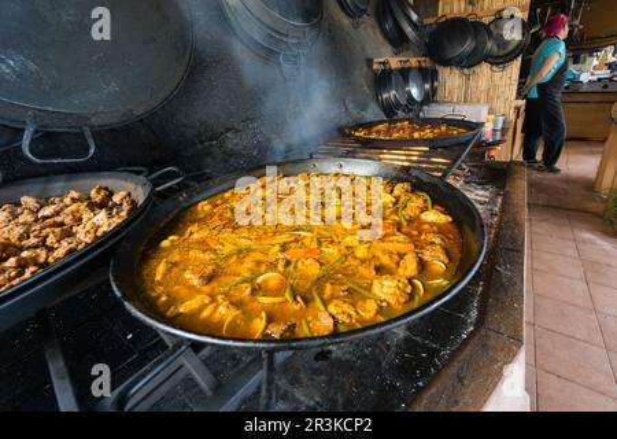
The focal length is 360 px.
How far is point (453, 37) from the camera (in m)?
3.08
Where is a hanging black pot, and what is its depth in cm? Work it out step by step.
Pixel: (507, 39)
Edges: (495, 65), (518, 18)
Apparent size = √((518 - 495)² + (65 - 18)²) = 52 px
Actual size ≈ 44.1 cm
Depth = focal length × actual size / apparent size = 360 × 44.1 / 52 = 305.3 cm
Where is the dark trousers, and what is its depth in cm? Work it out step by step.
Pixel: (545, 128)
Edges: (545, 165), (546, 96)
Apparent size = √((546 - 545)² + (165 - 96)²) = 69 px
Actual size ≈ 66.6 cm
Depth = focal length × actual size / apparent size = 360 × 66.6 / 69 = 347.5 cm
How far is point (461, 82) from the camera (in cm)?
347.0
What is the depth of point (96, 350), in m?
0.93
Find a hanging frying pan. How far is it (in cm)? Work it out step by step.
Pixel: (451, 41)
Edges: (433, 61), (468, 19)
Apparent size = √((468 - 433)² + (61 - 19)²) = 55 px
Actual size ≈ 45.2 cm
Depth = focal length × actual size / apparent size = 360 × 45.2 / 55 = 295.9 cm
